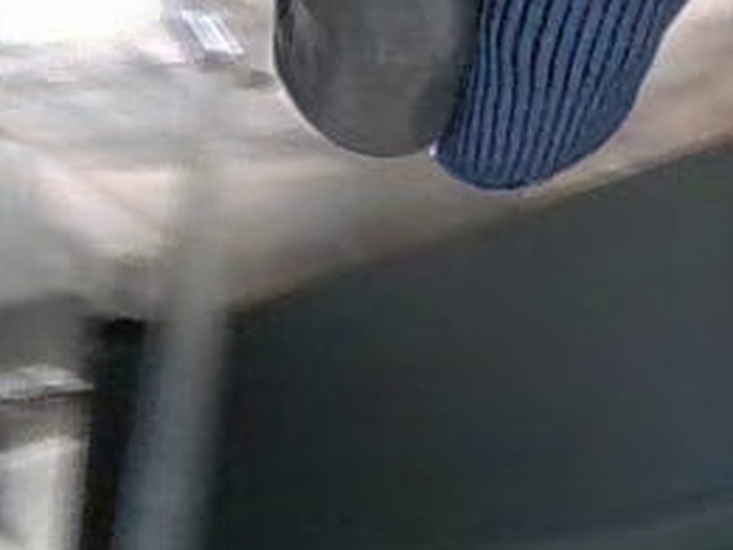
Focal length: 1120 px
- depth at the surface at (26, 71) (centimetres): 117
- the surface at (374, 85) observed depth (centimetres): 8
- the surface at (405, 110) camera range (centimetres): 9
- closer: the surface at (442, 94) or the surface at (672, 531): surface at (442, 94)
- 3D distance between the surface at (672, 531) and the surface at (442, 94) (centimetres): 85
